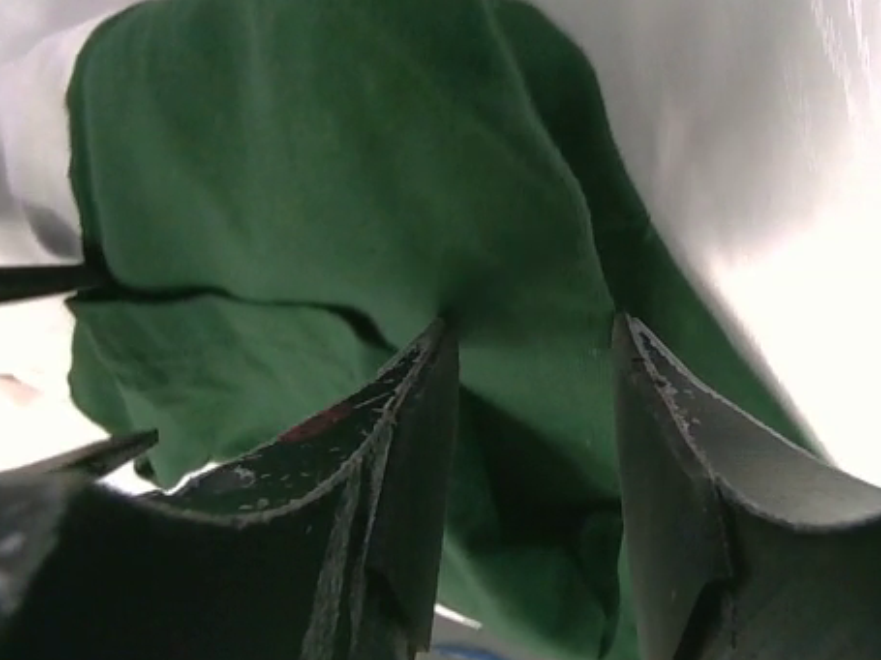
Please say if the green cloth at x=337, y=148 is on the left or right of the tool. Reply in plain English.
In the photo, the green cloth at x=337, y=148 is found to the left of the gripper.
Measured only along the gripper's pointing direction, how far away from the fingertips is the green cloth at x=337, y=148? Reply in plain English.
The approach depth from the fingertips to the green cloth at x=337, y=148 is about 0.023m.
